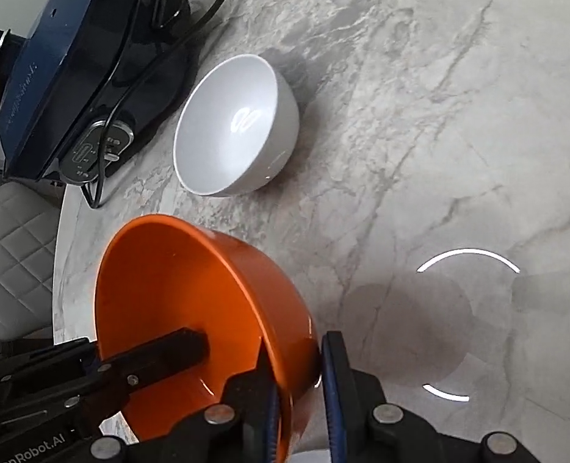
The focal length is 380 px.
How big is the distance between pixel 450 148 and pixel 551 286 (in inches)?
3.88

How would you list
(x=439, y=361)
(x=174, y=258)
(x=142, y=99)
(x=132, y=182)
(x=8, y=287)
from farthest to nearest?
(x=8, y=287), (x=132, y=182), (x=142, y=99), (x=439, y=361), (x=174, y=258)

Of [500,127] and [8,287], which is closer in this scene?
[500,127]

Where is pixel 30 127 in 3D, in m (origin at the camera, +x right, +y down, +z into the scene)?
(-0.290, -0.122, 0.343)

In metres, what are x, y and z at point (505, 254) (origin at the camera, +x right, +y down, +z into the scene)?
(0.117, 0.011, 0.174)

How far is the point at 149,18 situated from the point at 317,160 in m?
0.257

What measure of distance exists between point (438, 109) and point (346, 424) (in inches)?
7.81

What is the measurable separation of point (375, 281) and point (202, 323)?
10.7 centimetres

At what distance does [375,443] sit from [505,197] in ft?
0.526

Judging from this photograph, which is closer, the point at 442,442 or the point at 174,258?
the point at 442,442

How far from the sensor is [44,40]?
287 mm

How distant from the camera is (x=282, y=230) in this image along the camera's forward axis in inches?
10.81

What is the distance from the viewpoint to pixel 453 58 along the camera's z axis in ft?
0.679

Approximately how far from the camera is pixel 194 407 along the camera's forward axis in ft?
0.548

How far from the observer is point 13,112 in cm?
35.2

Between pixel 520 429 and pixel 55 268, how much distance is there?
745mm

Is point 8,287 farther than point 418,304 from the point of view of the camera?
Yes

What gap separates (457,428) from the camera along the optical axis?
0.564 ft

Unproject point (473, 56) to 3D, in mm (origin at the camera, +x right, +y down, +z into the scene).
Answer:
(119, -114, 198)

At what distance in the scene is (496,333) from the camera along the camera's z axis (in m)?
0.170

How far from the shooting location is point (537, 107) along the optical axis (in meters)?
0.170

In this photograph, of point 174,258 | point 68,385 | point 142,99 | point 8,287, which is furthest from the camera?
point 8,287

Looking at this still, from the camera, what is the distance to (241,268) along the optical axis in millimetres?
108
